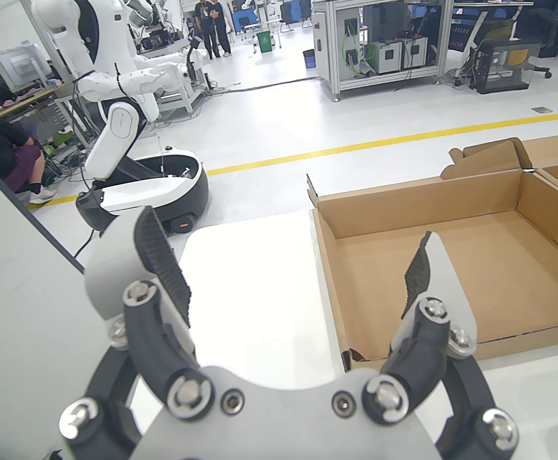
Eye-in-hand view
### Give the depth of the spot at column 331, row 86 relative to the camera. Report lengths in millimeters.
2823

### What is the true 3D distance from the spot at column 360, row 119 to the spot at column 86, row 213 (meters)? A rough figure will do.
2.26

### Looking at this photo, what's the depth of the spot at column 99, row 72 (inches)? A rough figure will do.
42

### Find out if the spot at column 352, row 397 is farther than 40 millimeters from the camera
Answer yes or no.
yes

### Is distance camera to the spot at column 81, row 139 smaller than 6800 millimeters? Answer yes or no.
yes

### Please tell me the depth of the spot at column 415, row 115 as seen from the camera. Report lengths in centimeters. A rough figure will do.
223

